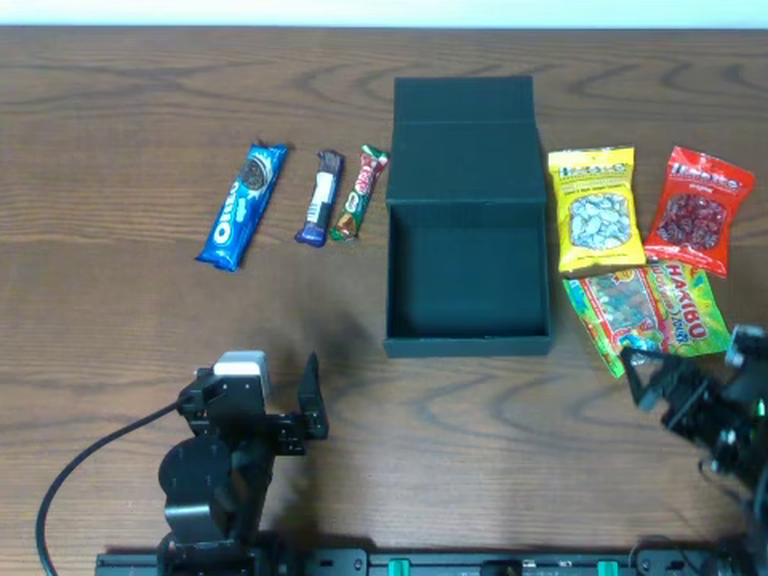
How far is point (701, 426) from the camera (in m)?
0.69
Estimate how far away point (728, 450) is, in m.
0.67
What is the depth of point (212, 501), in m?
0.57
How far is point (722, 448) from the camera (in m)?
0.67
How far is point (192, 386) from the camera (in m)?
0.71
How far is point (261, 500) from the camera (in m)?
0.66
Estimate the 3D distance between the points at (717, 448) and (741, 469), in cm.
3.0
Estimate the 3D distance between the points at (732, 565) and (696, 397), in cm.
16.6
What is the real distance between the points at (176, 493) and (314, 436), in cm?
19.0
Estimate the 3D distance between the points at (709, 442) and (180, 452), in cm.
46.6
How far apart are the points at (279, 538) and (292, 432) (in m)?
0.10
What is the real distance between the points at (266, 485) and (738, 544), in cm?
44.9
